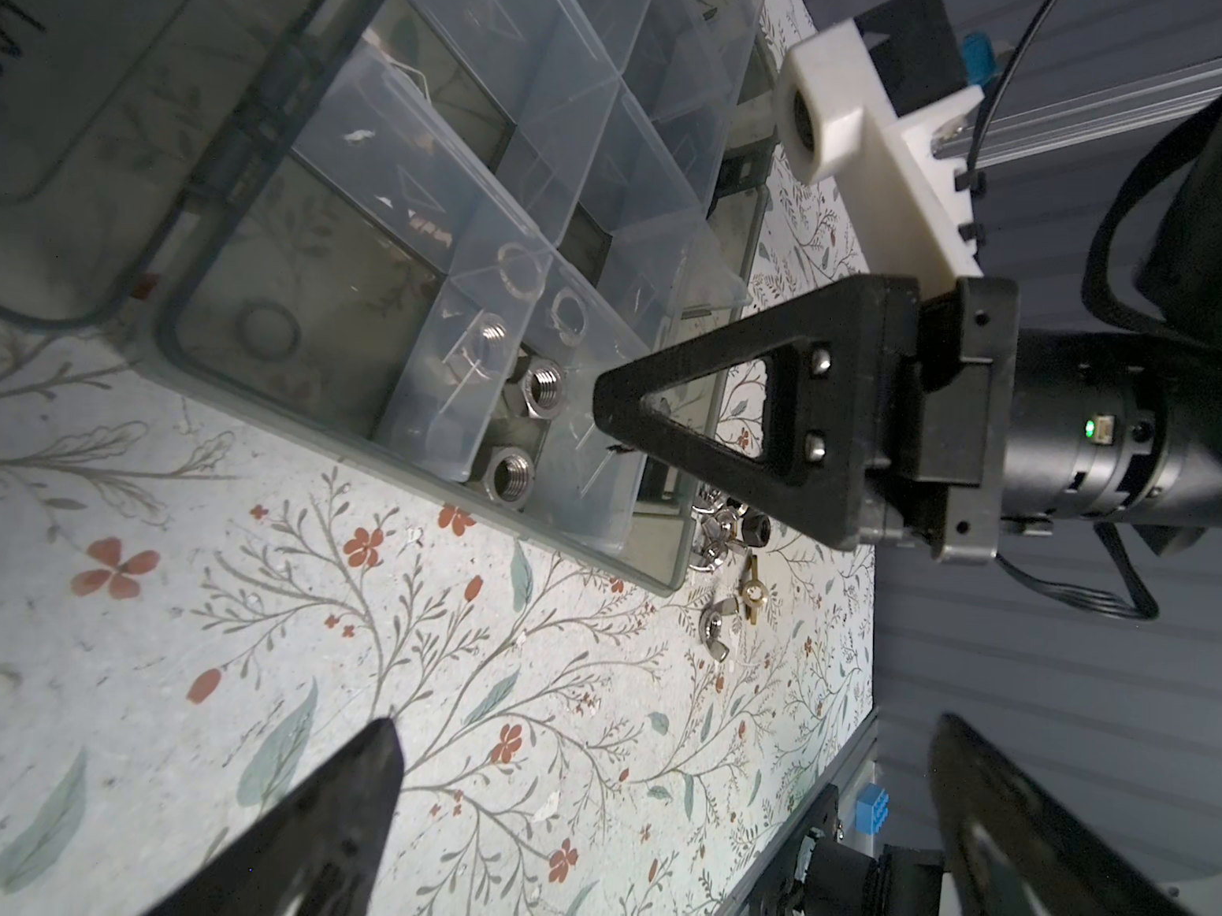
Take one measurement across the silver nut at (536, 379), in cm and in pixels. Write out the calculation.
Real size ~ 2.5 cm
Edges: (528, 417), (541, 357)
Size in the image = sqrt((541 - 528)**2 + (417 - 357)**2) = 61 px
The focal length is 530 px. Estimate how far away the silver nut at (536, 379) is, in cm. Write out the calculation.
Distance = focal length * real size / size in the image = 530 * 2.5 / 61 = 21.7 cm
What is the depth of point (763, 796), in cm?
43.5
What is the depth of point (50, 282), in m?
0.118
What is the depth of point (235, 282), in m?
0.145
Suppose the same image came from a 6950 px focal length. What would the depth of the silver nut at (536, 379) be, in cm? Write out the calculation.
Distance = focal length * real size / size in the image = 6950 * 2.5 / 61 = 284.8 cm
